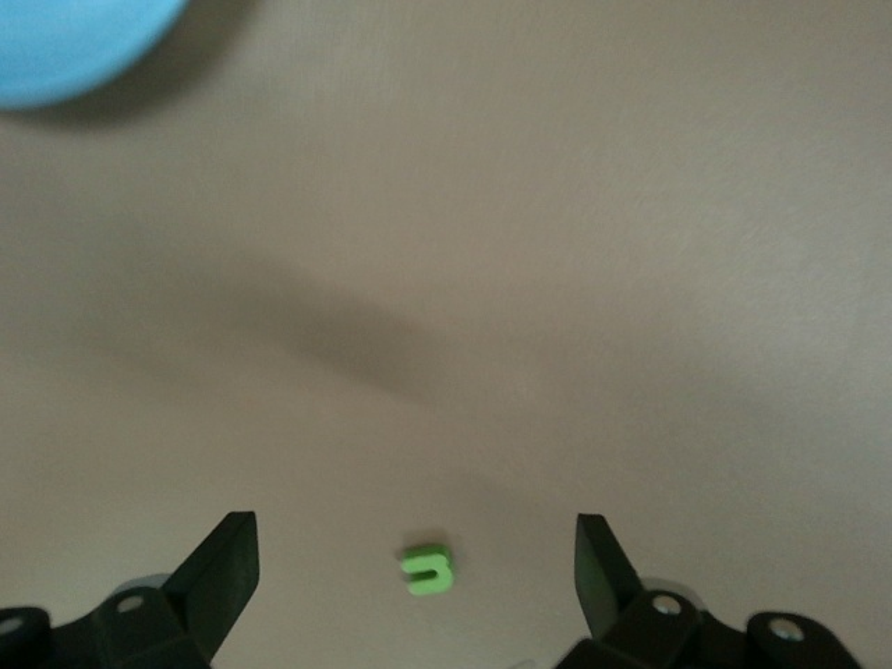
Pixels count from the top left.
- Relative to the gripper, where exactly is the blue plate near (x=63, y=48): left/right, above/below, ahead/behind in cm? No need to be exact.
- left: 13 centimetres; up: 17 centimetres; forward: 5 centimetres
